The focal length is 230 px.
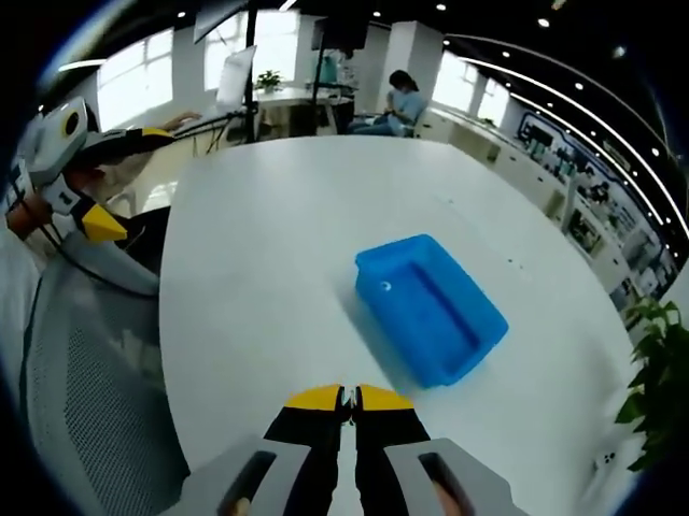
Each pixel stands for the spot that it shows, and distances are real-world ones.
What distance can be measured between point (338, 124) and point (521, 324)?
2373 mm

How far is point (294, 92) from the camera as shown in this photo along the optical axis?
74.60 inches

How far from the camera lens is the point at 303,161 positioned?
0.52 meters

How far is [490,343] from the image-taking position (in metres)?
0.20

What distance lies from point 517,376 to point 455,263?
18.8 centimetres

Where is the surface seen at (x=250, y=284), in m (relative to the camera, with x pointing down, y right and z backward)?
(0.014, -0.122, -0.268)

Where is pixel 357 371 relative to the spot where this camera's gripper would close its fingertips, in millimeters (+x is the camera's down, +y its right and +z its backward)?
(39, 7, -93)

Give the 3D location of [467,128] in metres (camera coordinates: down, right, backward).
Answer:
(-1.936, 1.603, -2.257)

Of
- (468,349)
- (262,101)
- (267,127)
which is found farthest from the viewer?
(267,127)

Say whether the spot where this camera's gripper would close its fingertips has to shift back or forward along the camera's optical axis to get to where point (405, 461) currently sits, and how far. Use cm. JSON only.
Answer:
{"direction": "back", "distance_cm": 8.1}

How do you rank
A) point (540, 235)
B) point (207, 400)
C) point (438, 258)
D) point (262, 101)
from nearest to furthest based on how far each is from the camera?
point (207, 400), point (438, 258), point (540, 235), point (262, 101)

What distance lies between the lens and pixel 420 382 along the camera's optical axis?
8.41 inches

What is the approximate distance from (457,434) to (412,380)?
3.41 inches

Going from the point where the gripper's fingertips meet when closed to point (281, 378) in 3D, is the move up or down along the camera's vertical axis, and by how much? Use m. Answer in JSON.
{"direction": "down", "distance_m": 0.043}

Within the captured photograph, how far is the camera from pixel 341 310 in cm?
26.4

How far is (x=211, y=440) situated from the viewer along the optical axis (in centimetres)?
14.5

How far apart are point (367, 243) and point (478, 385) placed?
256 mm

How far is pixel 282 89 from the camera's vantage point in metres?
2.19

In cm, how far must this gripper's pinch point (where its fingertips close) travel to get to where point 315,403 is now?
4.9

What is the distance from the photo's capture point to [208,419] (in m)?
0.16

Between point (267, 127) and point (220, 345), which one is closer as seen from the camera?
point (220, 345)

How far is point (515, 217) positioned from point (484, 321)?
49.4cm

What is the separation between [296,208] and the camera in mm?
382

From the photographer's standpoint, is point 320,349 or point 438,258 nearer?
point 320,349

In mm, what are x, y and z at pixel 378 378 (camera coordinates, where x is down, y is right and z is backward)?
(109, 32, -216)

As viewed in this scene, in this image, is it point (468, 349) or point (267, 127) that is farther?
point (267, 127)

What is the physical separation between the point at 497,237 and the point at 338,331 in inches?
16.68
